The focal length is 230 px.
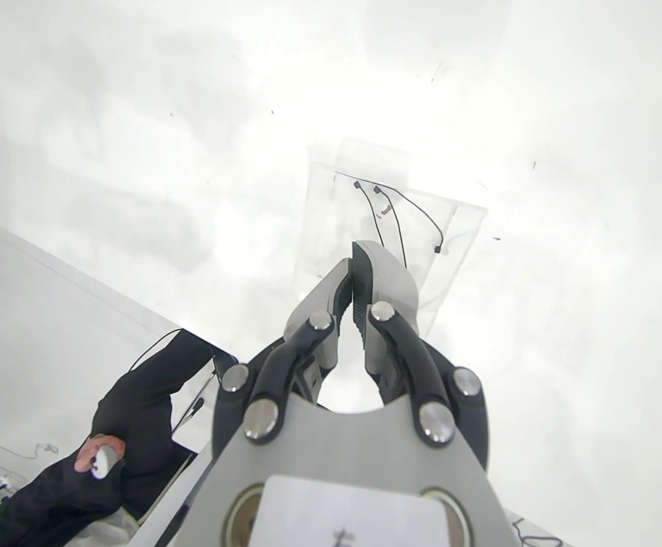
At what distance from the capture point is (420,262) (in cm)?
17.1

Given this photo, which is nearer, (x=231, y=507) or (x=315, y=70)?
(x=231, y=507)

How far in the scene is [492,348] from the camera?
0.607 feet

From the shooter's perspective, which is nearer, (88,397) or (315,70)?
(315,70)

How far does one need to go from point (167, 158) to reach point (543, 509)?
1.601 feet

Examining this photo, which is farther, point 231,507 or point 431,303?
point 431,303

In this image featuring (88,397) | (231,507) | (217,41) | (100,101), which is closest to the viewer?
(231,507)

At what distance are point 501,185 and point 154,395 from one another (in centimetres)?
95.8

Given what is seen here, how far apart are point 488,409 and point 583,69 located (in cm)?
25.0

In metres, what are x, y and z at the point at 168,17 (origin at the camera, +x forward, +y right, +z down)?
(0.147, -0.117, -0.152)

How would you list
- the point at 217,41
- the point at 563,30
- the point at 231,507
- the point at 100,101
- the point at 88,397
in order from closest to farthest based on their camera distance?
the point at 231,507 → the point at 563,30 → the point at 217,41 → the point at 100,101 → the point at 88,397

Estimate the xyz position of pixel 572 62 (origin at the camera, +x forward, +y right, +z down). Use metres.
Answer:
(0.119, 0.115, -0.100)

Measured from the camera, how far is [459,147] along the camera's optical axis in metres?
0.14

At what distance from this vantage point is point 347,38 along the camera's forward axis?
13.3 centimetres

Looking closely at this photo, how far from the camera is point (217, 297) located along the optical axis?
222 millimetres

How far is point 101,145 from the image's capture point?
0.617ft

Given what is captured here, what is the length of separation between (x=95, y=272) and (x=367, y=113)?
0.31 meters

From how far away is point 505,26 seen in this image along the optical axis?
119 millimetres

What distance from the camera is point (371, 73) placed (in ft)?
0.45

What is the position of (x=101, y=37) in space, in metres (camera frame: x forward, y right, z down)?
(0.159, -0.174, -0.152)

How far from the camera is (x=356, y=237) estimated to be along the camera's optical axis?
0.17 m

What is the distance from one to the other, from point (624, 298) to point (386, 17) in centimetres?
22.9

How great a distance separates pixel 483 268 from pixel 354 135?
0.419 feet
